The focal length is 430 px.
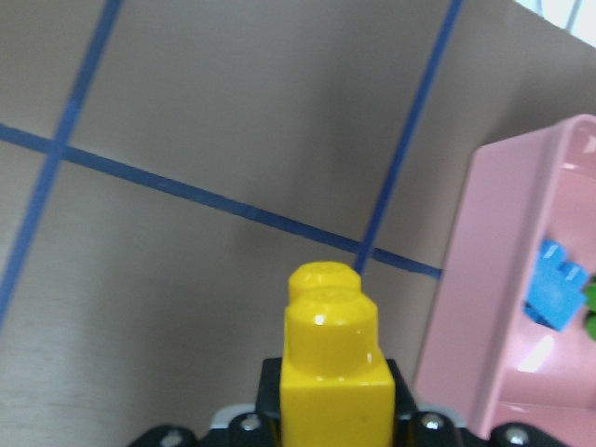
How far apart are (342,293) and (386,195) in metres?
0.224

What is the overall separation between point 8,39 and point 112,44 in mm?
64

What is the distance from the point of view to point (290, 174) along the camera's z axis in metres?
0.330

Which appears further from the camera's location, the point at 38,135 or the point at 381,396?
the point at 38,135

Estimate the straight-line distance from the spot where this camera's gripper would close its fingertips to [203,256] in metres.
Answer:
0.186

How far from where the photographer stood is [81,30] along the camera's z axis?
0.289 m

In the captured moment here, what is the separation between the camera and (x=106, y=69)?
0.968 feet

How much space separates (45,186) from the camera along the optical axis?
0.294 meters

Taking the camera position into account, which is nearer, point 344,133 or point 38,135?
point 38,135

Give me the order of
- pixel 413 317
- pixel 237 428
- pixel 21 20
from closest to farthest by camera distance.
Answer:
pixel 237 428
pixel 21 20
pixel 413 317

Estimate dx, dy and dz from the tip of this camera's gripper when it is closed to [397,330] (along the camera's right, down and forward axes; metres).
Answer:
(0.069, 0.031, 0.204)

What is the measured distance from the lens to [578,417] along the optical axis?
39.2 cm

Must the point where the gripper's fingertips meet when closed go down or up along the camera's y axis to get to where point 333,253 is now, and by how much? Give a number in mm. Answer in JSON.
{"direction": "up", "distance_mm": 35}

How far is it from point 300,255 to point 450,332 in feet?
0.451

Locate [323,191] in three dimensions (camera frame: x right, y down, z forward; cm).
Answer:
(1.8, -2.7, 33.7)

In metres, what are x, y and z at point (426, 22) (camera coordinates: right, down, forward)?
(0.100, -0.161, 0.342)

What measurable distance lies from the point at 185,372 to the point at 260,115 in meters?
0.202

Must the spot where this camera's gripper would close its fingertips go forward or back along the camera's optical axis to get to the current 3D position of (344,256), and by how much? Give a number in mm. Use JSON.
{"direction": "forward", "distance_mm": 186}

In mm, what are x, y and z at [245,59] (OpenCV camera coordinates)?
(-40, -121, 315)

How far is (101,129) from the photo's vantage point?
0.977 ft

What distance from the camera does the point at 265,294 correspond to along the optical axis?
0.336m

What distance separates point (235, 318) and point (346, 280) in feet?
0.636

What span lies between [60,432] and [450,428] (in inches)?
12.17

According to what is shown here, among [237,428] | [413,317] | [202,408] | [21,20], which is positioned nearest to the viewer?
[237,428]

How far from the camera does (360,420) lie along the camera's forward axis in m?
0.124

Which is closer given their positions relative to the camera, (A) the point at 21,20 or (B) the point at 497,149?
(A) the point at 21,20

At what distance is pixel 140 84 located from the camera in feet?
0.987
